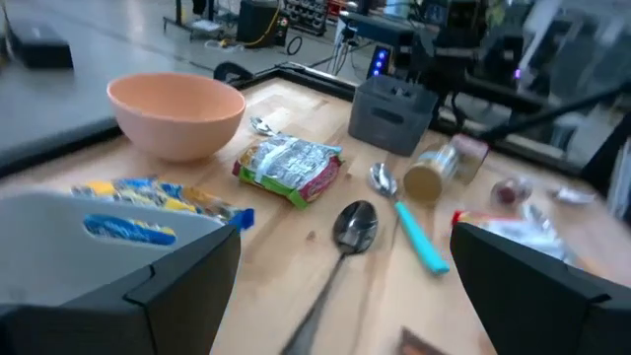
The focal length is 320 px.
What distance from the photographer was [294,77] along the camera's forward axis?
0.774 metres

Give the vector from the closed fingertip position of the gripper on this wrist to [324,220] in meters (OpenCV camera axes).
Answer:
(-0.003, 0.026, 0.252)

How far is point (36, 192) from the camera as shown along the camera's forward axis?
7.32 inches

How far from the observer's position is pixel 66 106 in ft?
7.259

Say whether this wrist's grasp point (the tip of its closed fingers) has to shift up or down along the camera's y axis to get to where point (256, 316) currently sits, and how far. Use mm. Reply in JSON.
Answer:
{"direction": "down", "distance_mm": 85}

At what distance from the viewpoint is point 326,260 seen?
1.014ft

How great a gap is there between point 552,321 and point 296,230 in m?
0.280

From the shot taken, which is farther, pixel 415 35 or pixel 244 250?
pixel 415 35

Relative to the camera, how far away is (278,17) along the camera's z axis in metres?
4.732

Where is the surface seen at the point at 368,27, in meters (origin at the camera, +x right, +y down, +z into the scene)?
(0.180, -0.553, 1.146)

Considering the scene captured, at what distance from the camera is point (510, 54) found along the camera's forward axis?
486 mm

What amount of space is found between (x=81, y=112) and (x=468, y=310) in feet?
8.699

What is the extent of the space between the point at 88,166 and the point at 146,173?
0.059 m

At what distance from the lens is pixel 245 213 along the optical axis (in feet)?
0.913

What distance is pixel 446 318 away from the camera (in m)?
0.284

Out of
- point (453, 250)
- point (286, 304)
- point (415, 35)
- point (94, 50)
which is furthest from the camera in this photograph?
point (94, 50)

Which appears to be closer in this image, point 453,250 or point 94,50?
point 453,250

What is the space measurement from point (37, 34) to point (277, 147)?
3465 millimetres

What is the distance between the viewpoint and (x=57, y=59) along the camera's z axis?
2.646m

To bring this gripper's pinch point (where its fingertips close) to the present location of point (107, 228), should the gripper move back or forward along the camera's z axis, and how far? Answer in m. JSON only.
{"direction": "forward", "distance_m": 0.094}

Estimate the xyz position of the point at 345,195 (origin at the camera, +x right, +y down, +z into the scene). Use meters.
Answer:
(0.035, 0.020, 0.412)

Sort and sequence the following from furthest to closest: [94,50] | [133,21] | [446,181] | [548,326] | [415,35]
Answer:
[133,21] > [94,50] > [415,35] > [446,181] > [548,326]

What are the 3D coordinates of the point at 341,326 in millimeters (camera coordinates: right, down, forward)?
(19, 117, 253)

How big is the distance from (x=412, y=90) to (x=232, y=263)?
618 mm

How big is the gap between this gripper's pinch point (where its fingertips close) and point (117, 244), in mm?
172

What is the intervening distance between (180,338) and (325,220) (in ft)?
0.962
